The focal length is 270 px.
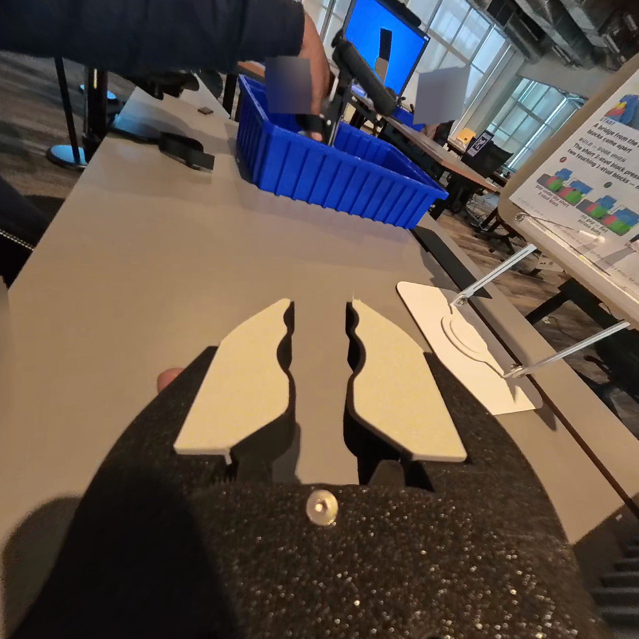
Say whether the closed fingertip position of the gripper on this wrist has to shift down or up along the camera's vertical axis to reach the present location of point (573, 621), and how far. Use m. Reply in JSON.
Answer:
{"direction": "down", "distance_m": 0.054}

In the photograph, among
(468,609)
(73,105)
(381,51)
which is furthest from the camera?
(381,51)

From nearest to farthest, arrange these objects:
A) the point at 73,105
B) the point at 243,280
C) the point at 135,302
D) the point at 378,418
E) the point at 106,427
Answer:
the point at 378,418 → the point at 106,427 → the point at 135,302 → the point at 243,280 → the point at 73,105

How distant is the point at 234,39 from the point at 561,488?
66.3 centimetres

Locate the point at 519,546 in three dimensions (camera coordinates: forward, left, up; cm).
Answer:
(4.9, -3.7, -4.2)

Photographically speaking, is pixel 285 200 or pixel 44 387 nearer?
pixel 44 387

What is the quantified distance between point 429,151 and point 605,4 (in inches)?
193.57

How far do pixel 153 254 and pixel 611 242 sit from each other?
498 mm

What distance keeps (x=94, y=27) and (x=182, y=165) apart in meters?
0.148

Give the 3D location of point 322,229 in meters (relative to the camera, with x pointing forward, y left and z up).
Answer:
(0.457, -0.005, 0.153)

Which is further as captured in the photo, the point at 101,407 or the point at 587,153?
the point at 587,153

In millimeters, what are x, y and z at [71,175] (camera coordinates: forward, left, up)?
(1417, 1312, 761)

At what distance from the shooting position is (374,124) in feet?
9.841

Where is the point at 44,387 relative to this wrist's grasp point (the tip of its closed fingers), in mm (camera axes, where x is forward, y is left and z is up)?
(19, 168, -49)

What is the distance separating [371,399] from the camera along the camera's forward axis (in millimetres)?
77

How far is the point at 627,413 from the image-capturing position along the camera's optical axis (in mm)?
2183

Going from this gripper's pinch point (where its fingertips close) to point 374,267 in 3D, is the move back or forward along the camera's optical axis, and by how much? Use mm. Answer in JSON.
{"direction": "forward", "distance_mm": 299}

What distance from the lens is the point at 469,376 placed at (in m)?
0.343

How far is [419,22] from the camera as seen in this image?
4538 millimetres

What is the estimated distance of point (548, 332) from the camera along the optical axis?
2709 mm

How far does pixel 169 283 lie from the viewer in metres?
0.253

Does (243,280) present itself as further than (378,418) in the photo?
Yes

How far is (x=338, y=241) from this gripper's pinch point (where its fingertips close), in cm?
33.4

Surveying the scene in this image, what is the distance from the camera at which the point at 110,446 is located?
0.517ft

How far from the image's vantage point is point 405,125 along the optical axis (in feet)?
8.990

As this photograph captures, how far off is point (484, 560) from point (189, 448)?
0.061 meters

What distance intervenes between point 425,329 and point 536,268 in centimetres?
450.0
